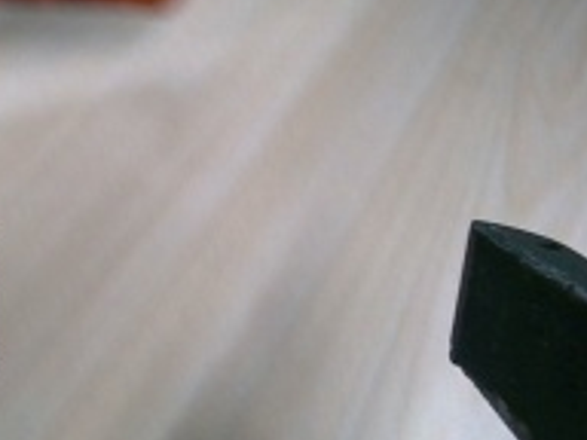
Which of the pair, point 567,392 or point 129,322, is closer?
point 567,392

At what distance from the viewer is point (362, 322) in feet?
0.55

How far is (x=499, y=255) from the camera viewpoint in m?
0.09

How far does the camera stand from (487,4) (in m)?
0.24

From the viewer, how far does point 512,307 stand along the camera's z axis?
0.09 metres

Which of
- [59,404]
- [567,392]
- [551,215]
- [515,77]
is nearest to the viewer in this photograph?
[567,392]

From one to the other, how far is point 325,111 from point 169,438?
0.10m

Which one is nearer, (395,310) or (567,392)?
(567,392)

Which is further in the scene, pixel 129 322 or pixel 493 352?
pixel 129 322

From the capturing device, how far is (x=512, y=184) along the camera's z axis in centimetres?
20.0

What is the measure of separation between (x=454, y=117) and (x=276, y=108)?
0.05 meters

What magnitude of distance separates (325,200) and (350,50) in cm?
5.7

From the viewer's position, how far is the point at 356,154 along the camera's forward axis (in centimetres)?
19.3

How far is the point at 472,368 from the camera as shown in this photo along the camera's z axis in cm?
10.1

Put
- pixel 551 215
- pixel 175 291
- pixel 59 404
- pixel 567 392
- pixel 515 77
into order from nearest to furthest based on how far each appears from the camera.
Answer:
1. pixel 567 392
2. pixel 59 404
3. pixel 175 291
4. pixel 551 215
5. pixel 515 77

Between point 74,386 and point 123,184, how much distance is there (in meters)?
0.06

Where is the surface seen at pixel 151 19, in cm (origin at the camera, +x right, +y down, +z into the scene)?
(-4.4, -6.2, 20.2)

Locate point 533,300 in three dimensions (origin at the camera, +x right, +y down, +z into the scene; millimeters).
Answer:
(29, 10, 89)

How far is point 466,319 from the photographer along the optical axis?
10.2cm

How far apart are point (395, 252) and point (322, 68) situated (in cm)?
6.3

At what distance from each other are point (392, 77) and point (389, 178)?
0.124 feet

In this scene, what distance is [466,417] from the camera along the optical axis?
0.532 feet

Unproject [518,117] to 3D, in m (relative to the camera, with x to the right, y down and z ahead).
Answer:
(0.065, -0.031, 0.214)
